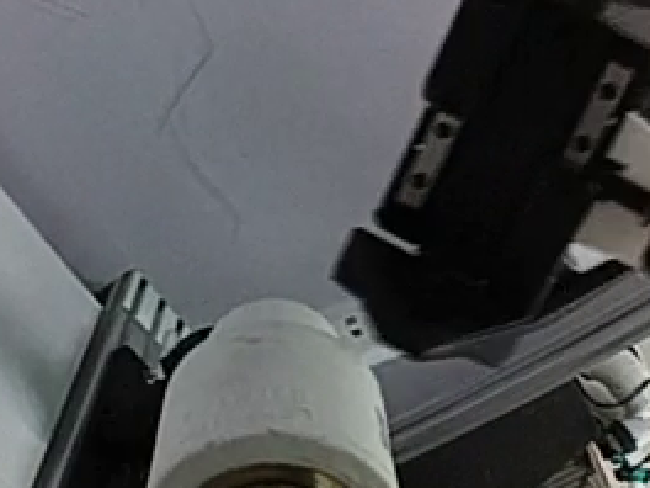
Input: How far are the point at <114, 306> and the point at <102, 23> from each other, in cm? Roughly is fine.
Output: The distance is about 25 cm.
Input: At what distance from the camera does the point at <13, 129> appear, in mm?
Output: I'd say 694 mm.
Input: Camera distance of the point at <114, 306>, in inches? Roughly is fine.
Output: Roughly 29 in from the viewpoint.
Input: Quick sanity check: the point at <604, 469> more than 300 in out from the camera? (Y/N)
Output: N
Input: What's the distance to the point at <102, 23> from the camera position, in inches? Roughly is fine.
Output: That's 26 in.
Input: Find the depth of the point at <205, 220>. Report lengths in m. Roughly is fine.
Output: 0.75 m from the camera.
